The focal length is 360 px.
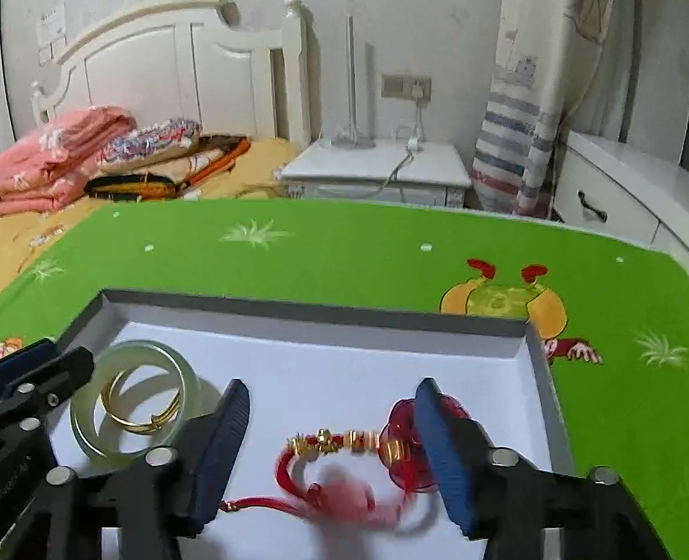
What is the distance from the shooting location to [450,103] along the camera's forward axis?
3.762ft

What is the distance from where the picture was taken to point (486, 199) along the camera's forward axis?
963 millimetres

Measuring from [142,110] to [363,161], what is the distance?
1040 mm

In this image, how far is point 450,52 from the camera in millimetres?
1036

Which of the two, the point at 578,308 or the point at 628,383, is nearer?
the point at 628,383

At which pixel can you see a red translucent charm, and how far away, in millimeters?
(347, 453), 159 millimeters

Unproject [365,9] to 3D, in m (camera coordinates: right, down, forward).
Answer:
(0.082, -0.946, 0.990)

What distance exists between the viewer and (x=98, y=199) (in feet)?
3.274

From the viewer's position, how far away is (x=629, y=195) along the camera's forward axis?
436 millimetres

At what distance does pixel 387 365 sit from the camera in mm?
204

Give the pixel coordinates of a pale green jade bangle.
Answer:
(130, 401)

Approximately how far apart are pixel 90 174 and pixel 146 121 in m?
0.402

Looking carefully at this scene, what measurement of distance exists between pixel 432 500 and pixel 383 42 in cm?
131.4

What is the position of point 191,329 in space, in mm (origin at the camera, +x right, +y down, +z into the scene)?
(-103, 33, 227)

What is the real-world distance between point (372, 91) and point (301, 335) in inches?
47.20

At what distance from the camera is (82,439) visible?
13.2cm

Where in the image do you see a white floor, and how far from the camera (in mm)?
(311, 376), 198 mm

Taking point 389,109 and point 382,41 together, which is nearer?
point 382,41

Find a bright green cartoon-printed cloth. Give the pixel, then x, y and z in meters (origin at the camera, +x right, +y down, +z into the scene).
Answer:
(359,263), at (0.013, -0.013, 0.299)

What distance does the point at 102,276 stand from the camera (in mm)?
295

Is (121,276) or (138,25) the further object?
(138,25)
